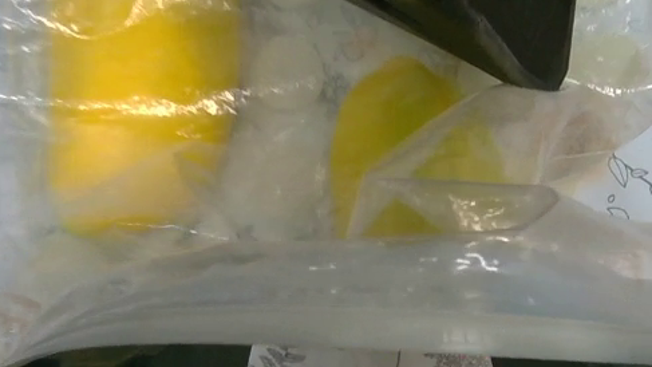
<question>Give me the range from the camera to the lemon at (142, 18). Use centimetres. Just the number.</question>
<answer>21.5</answer>
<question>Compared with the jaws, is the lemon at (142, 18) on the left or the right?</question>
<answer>left</answer>
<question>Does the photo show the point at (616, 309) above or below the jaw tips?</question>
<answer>below</answer>
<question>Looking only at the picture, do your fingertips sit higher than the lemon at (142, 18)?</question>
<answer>no</answer>
